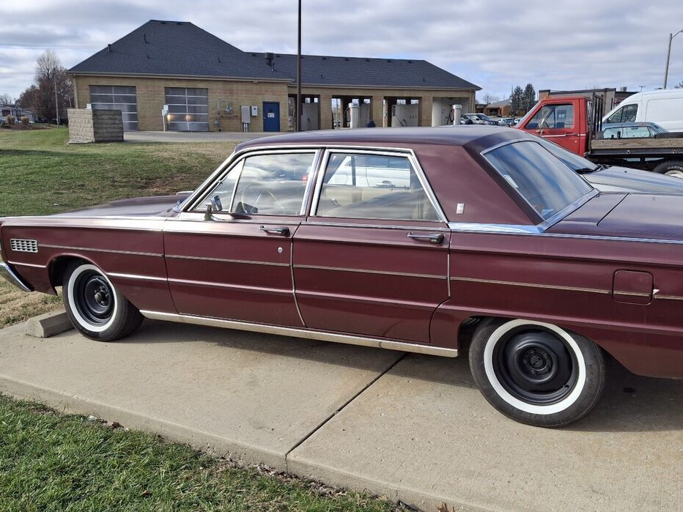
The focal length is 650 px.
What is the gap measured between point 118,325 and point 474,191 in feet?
9.05

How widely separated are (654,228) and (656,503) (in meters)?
1.20

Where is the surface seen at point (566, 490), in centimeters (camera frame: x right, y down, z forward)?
(95, 99, 271)

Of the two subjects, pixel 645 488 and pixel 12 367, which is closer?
pixel 645 488

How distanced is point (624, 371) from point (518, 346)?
1.05 meters

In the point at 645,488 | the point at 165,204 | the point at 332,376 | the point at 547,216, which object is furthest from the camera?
the point at 165,204

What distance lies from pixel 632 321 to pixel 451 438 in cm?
102

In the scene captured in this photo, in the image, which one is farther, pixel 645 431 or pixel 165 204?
pixel 165 204

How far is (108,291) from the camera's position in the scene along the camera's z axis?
4.65m

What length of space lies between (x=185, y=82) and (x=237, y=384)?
118 ft

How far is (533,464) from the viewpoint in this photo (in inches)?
115

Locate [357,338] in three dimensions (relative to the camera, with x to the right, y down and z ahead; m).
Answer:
(0.09, 0.46, 3.65)

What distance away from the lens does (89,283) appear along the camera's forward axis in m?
4.73

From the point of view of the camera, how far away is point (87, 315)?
4785 mm

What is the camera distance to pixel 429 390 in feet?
12.2

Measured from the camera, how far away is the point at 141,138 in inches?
1058

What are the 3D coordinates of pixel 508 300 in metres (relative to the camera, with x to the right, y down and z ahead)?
(0.81, 0.22, 3.12)

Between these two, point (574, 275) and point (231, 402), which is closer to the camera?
point (574, 275)

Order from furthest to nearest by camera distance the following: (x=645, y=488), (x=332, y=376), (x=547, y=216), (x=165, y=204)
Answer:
1. (x=165, y=204)
2. (x=332, y=376)
3. (x=547, y=216)
4. (x=645, y=488)

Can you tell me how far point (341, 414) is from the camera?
3456mm

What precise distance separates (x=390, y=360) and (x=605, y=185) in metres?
3.24

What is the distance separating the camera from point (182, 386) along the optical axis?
3.88 metres

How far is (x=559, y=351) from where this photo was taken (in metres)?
3.14
